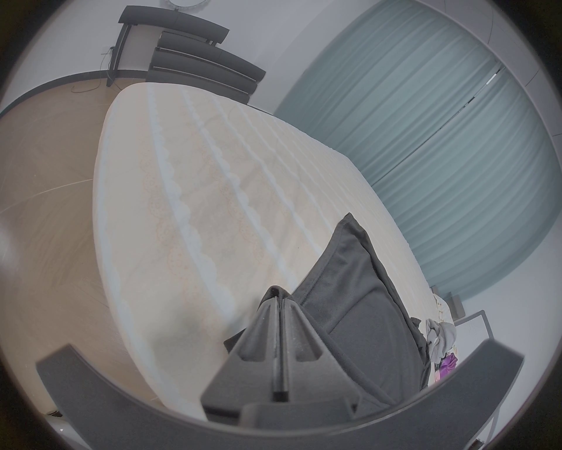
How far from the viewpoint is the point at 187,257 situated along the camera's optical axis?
0.370 feet

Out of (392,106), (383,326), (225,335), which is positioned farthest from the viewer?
(392,106)

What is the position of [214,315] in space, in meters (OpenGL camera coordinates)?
(-0.052, -0.070, -0.102)

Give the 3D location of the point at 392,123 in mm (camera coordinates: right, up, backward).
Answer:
(1083, 980, -1077)

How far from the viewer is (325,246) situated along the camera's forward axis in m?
0.235

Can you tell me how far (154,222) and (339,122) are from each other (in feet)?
6.156

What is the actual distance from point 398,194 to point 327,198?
4.527 ft

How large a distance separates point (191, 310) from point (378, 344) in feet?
0.828

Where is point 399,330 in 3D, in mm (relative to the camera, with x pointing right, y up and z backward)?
(231, -205, -209)

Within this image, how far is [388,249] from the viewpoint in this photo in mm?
467

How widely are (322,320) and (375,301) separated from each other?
146 mm

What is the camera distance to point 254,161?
0.801ft

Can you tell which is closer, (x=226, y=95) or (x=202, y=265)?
(x=202, y=265)

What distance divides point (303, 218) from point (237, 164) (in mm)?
131

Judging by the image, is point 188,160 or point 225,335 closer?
point 225,335

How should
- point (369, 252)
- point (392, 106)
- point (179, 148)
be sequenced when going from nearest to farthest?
point (179, 148), point (369, 252), point (392, 106)

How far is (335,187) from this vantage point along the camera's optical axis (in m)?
0.429

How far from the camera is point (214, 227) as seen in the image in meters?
0.142

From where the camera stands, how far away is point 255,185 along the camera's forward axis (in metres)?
0.210

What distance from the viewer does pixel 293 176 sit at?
0.979 feet

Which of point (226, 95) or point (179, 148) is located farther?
point (226, 95)

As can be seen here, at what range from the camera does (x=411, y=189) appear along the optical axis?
113.7cm

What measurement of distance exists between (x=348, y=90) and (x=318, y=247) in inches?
75.96
